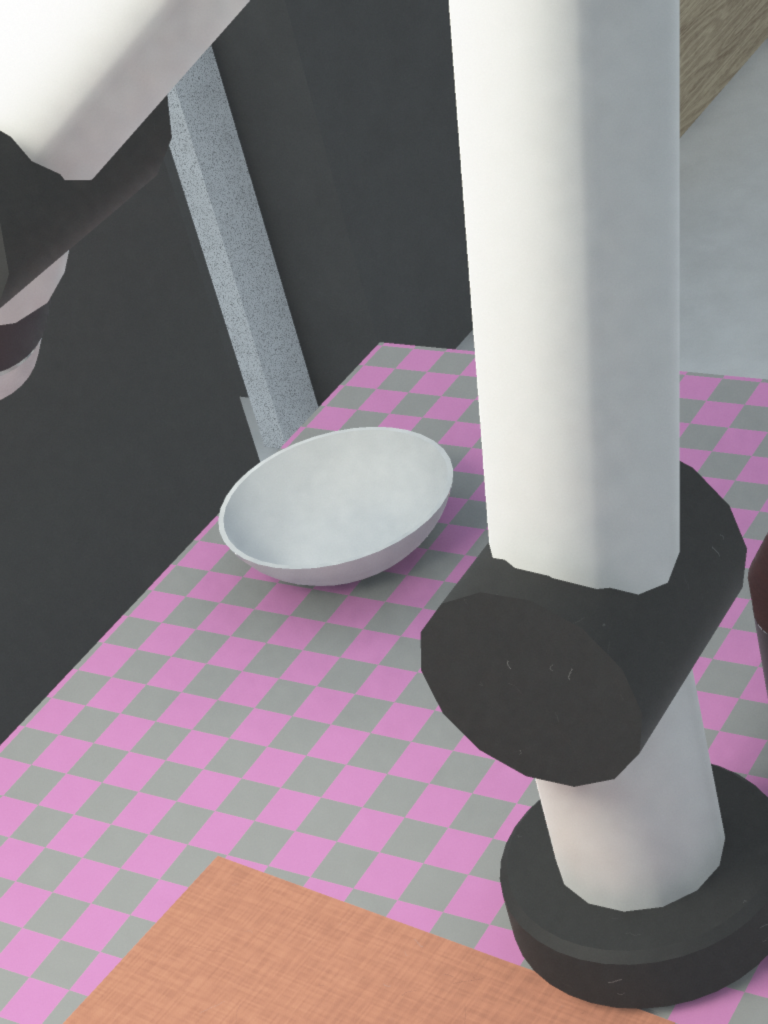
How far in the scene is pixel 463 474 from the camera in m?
1.245

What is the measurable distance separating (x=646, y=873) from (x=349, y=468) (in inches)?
17.31

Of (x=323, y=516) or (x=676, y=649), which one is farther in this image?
(x=323, y=516)

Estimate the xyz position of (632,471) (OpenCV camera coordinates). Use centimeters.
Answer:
(8.9, -1.5, 74.7)

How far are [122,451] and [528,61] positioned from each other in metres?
0.816

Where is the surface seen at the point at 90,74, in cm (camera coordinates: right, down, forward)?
(-9.9, -14.8, 70.1)

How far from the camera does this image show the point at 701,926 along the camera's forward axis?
0.860 m

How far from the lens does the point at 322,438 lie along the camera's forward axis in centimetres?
124.5

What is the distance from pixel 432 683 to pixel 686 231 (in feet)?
6.503

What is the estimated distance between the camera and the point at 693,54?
115.96 inches

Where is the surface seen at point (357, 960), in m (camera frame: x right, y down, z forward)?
(-0.012, 0.203, 0.939)

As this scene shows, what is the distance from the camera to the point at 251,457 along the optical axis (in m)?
1.548

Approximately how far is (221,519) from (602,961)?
42.3cm

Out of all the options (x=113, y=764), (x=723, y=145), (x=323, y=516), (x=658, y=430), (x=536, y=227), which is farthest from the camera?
(x=723, y=145)

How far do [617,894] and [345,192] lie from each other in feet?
5.179

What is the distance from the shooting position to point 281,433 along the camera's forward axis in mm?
2487

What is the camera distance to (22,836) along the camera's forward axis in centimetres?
106.5

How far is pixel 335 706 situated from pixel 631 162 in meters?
0.487

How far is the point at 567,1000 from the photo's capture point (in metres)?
0.891

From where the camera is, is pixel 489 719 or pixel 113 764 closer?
pixel 489 719

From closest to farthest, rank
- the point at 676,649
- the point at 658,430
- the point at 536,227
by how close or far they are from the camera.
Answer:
the point at 536,227 → the point at 658,430 → the point at 676,649

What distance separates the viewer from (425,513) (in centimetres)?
120.0

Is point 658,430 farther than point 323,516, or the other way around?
point 323,516
